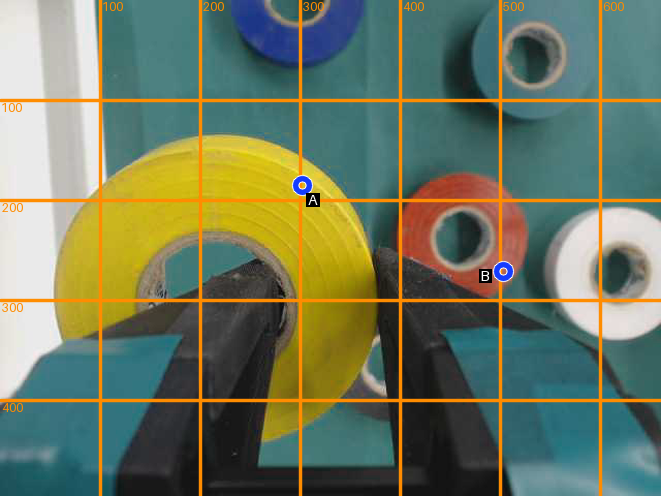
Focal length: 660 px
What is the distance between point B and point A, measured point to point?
26 cm
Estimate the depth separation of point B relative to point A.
23 cm
